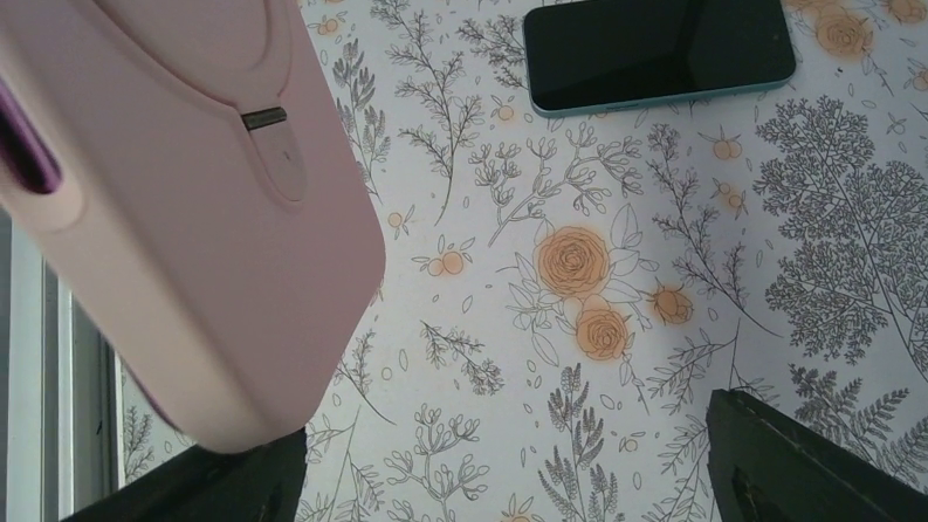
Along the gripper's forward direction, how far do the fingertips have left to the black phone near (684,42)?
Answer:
23.7 cm.
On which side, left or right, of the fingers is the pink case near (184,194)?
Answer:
Left.
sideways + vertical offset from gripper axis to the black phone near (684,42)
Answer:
9.7 cm to the right, 5.4 cm up.
